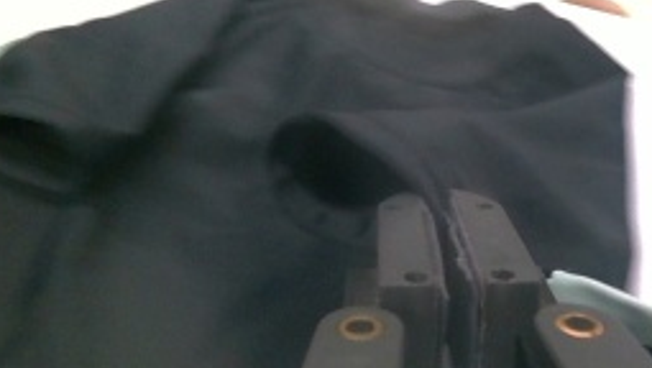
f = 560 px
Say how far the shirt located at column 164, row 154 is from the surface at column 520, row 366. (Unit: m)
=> 0.184m
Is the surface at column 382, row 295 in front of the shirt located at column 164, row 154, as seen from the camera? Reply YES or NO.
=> YES
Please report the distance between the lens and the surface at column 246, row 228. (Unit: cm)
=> 20.6cm
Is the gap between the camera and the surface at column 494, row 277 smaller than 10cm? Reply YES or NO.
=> YES
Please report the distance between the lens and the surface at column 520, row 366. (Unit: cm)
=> 7.4cm
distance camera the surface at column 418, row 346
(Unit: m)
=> 0.077m
